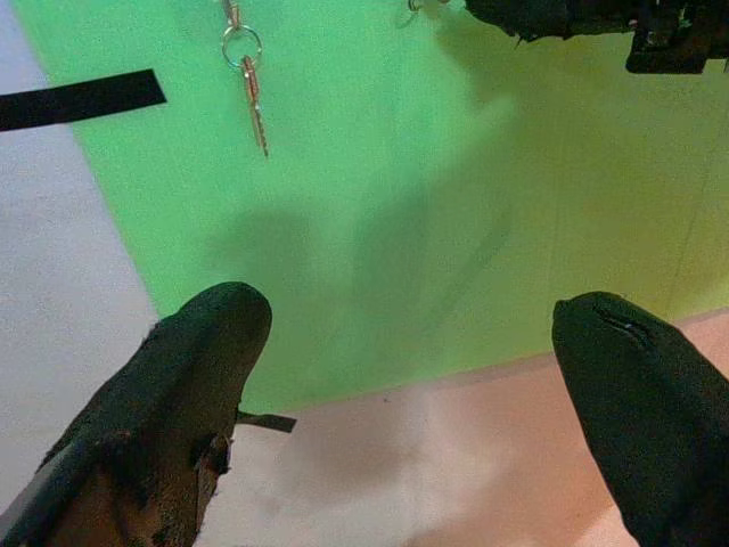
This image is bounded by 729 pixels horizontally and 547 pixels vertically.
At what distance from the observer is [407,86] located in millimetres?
260

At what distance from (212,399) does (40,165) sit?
0.794 ft

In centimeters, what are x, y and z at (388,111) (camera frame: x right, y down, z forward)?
(1.2, -9.2, 26.5)

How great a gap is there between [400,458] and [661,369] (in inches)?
16.07

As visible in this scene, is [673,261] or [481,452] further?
[481,452]

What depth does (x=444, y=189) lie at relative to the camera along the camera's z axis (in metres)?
0.298

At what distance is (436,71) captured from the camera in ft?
0.848

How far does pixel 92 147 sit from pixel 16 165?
1.63 inches

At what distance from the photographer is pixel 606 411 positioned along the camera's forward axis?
0.079m

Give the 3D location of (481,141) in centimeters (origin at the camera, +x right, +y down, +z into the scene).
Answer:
(6.9, -8.0, 28.4)

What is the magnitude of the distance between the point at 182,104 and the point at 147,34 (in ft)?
0.112

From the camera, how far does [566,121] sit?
0.935ft

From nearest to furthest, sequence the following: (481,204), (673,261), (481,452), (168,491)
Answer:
1. (168,491)
2. (481,204)
3. (673,261)
4. (481,452)

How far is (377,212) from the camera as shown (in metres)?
0.298

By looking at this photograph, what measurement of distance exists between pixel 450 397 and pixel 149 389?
0.371 meters

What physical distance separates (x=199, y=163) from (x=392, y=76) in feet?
0.386

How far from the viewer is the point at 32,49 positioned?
0.218 metres

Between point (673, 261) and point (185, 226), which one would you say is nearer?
point (185, 226)

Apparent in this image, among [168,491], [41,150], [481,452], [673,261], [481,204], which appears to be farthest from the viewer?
[481,452]

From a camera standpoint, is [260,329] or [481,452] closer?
[260,329]

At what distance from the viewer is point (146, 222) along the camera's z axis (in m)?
0.273

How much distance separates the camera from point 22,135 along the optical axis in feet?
0.780

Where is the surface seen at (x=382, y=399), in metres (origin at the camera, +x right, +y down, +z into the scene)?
(0.011, 0.107, 0.393)
